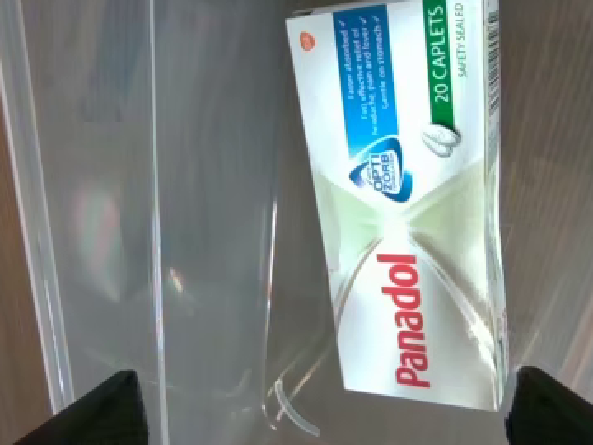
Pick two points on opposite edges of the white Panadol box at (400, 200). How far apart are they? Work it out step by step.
Actual span ≈ 4.9 cm
Opposite edges: (319, 205), (497, 196)
Apparent span = √((497 - 319)² + (205 - 196)²) = 178 px
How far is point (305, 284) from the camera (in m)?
0.215
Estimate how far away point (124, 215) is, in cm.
23.6
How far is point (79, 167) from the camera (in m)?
0.234
